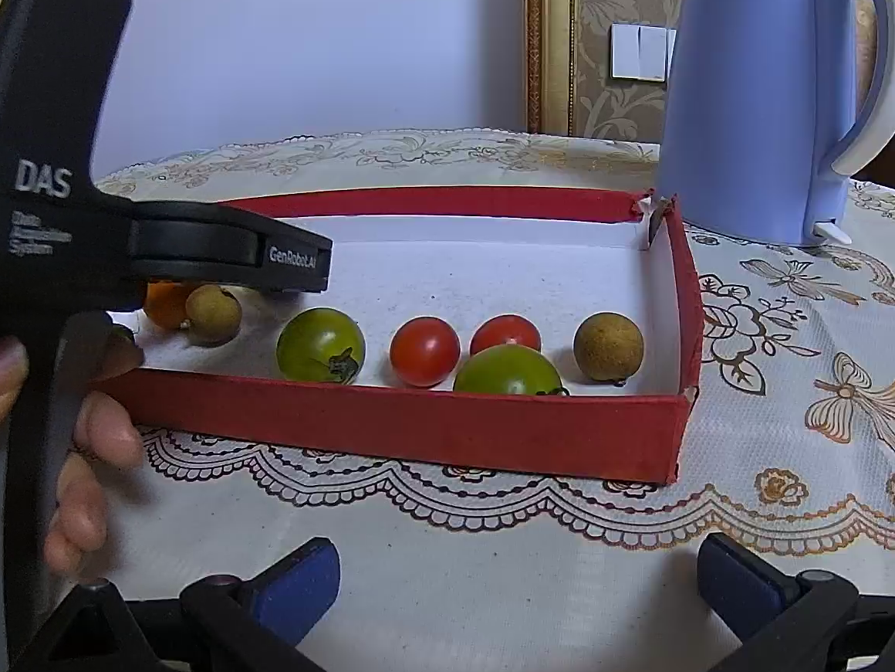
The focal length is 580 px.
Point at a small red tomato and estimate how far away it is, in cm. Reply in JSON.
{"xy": [425, 349], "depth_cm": 21.1}
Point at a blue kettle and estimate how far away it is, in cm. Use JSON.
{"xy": [768, 137], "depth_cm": 31.5}
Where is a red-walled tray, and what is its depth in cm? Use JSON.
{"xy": [605, 432], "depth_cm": 16.8}
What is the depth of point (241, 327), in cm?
25.9
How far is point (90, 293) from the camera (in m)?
0.109
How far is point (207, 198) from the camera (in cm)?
46.4
